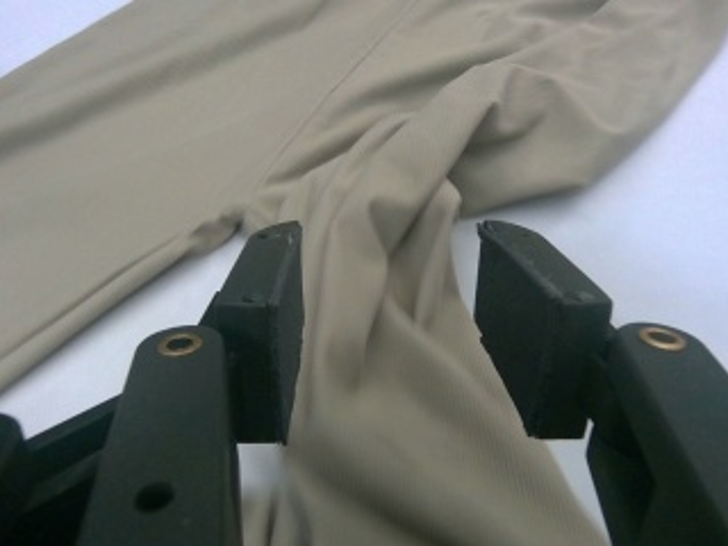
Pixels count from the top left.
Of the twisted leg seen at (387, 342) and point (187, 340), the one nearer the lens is point (187, 340).
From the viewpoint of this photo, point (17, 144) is 0.23 m away.
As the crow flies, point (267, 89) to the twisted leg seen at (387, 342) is 0.15 m.
